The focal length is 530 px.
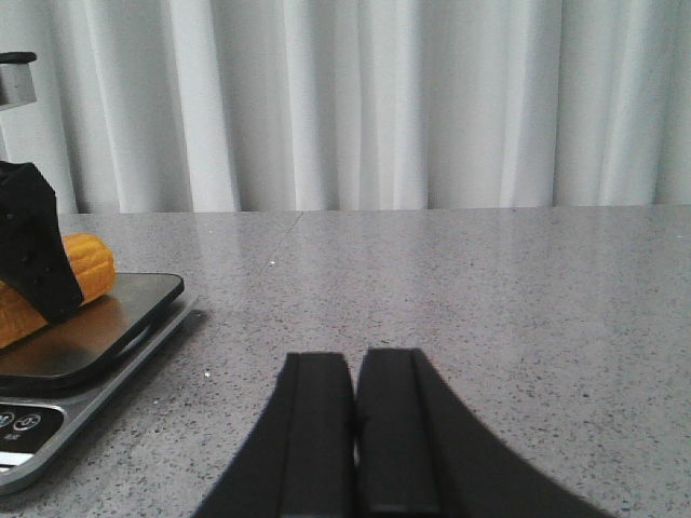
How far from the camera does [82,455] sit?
0.282 meters

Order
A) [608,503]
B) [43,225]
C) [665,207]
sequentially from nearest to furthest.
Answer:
[608,503] < [43,225] < [665,207]

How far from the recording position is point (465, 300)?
0.436 m

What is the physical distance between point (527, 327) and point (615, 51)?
0.434 metres

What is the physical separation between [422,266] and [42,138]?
0.565 meters

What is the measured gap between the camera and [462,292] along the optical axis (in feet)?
1.479

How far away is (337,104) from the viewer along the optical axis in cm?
72.4

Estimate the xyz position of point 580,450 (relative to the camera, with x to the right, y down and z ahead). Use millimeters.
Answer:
(117, 100, 264)

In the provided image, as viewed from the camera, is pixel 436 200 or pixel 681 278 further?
pixel 436 200

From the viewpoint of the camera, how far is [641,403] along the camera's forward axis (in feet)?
0.978

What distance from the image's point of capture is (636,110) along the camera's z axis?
25.51 inches

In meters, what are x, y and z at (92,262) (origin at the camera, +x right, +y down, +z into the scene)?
(-0.165, 0.011, 0.353)

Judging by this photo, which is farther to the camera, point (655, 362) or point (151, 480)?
point (655, 362)

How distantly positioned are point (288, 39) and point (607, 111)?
40.8 centimetres

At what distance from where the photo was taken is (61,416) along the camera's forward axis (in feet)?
0.903

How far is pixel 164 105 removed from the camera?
74.3 cm

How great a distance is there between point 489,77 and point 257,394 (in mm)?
527

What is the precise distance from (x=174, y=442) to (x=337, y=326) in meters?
0.150

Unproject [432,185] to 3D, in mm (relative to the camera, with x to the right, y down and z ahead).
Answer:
(126, -86, 741)

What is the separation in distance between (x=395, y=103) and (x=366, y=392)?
638 millimetres

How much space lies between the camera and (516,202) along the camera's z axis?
712 millimetres

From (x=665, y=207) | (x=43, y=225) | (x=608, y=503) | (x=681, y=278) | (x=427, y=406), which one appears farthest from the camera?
(x=665, y=207)

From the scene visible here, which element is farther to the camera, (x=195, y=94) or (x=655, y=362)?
(x=195, y=94)
